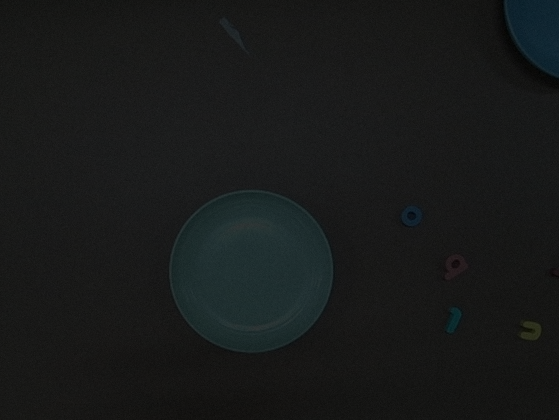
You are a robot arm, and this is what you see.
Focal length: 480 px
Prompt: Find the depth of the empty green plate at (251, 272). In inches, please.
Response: 23.5

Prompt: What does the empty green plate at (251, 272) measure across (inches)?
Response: 7.8

